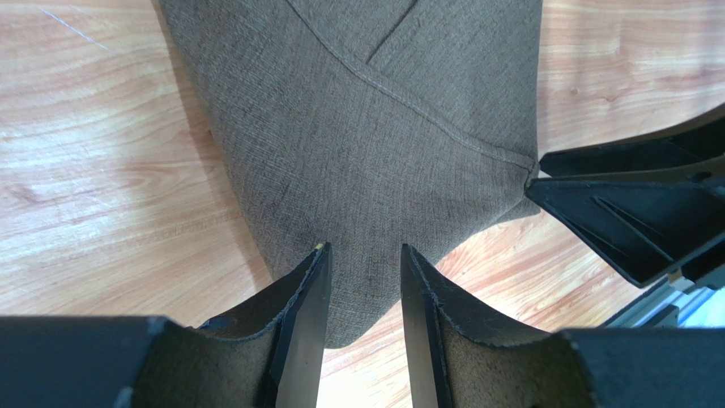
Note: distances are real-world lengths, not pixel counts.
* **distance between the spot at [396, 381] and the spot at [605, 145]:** 20.8 centimeters
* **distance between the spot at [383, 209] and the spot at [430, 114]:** 6.5 centimeters
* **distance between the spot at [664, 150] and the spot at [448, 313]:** 21.3 centimeters
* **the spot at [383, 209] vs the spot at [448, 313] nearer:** the spot at [448, 313]
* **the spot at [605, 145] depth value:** 23.0 centimeters
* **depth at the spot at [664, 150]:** 21.4 centimeters
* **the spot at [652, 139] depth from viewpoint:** 21.6 centimeters
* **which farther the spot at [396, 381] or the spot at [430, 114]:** the spot at [396, 381]
